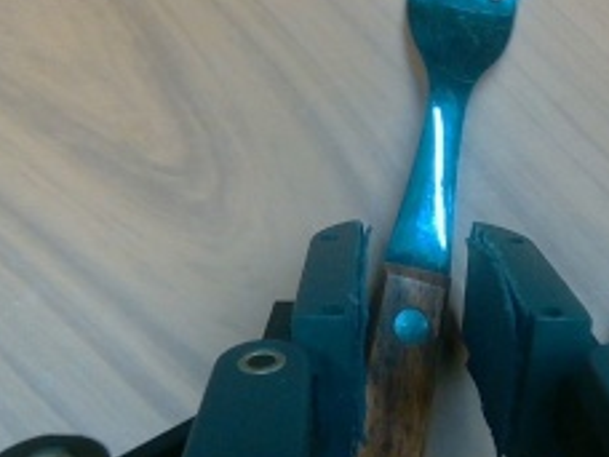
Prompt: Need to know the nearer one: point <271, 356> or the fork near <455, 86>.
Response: point <271, 356>

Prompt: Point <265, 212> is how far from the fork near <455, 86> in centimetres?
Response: 4.7

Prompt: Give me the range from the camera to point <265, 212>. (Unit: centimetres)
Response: 11.5

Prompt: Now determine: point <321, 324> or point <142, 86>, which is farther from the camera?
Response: point <142, 86>

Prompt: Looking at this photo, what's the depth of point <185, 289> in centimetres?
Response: 11.1

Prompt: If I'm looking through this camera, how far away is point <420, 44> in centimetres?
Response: 12.3

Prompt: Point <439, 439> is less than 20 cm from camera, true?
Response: Yep

